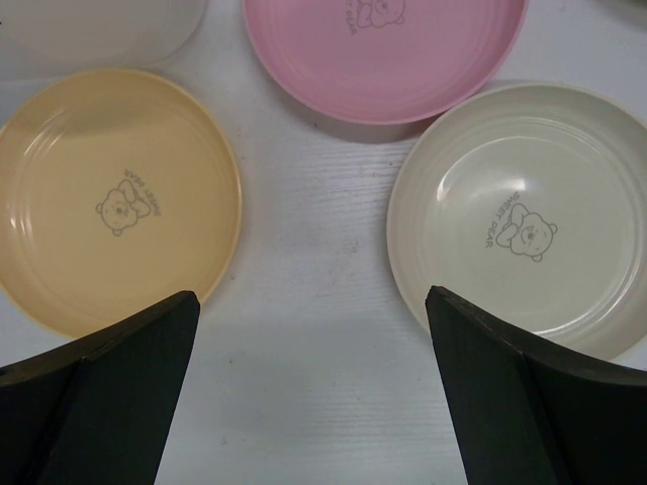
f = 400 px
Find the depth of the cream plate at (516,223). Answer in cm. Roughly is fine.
29 centimeters
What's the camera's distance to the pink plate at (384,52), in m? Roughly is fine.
0.30 meters
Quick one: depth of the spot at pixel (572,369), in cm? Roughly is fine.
7 centimeters
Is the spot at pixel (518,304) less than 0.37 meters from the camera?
yes
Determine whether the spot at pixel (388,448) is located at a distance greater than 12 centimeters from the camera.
yes
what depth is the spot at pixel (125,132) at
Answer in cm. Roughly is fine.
30 centimeters
